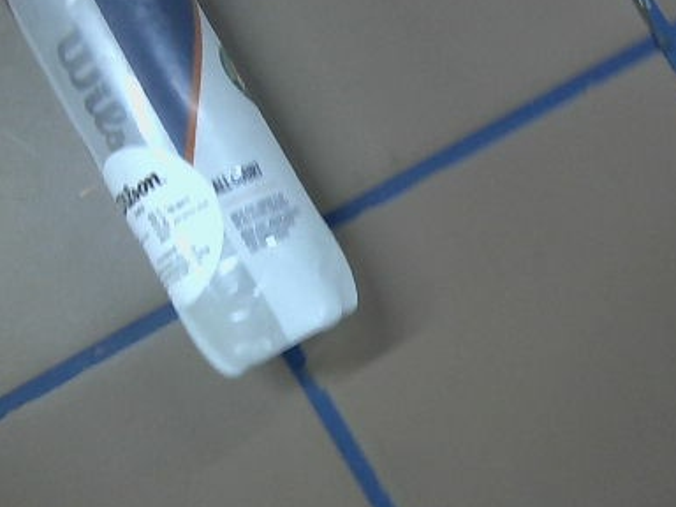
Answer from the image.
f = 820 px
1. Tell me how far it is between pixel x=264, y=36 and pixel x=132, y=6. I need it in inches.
3.3 in
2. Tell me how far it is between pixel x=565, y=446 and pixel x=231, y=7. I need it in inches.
10.7 in
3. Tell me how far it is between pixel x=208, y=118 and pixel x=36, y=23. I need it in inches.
3.3 in
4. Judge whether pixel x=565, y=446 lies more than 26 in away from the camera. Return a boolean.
false
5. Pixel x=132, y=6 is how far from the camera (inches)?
13.4 in
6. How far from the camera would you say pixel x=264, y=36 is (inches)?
16.2 in
